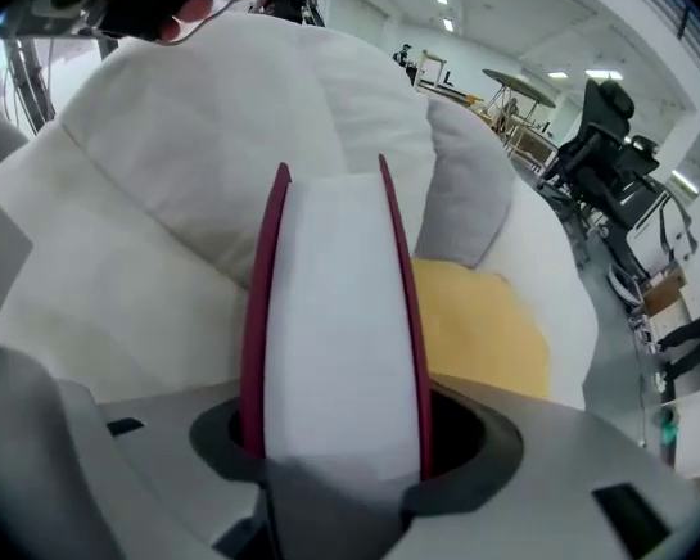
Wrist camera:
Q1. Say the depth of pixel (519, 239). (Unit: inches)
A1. 10.3

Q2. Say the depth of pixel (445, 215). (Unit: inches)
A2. 10.8

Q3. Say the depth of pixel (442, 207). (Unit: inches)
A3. 10.7

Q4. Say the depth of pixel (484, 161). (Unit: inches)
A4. 9.9

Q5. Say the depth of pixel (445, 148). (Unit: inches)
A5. 9.8

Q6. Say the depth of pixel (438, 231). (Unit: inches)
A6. 11.1

